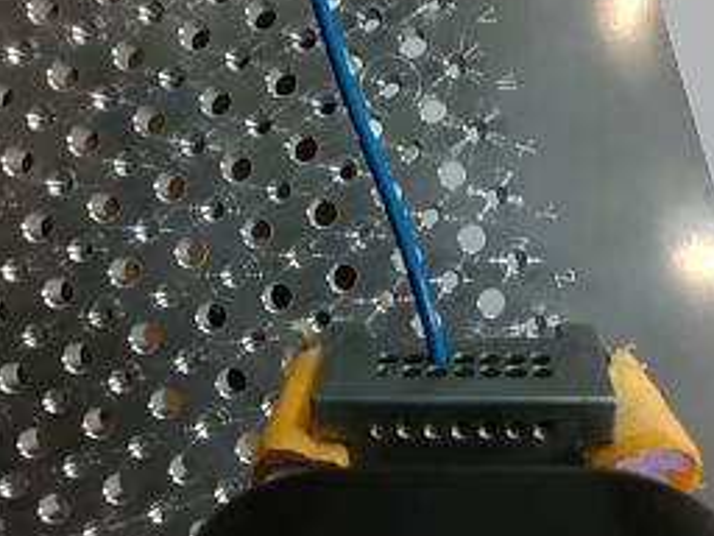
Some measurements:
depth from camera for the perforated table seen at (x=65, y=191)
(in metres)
roughly 0.257 metres
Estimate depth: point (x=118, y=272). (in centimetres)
roughly 25.5 centimetres
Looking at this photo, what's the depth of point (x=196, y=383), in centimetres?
roughly 25.2 centimetres
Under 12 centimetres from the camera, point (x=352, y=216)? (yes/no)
no
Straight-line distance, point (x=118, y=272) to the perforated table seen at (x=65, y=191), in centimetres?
roughly 2.8 centimetres
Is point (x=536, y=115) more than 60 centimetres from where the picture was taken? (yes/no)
no
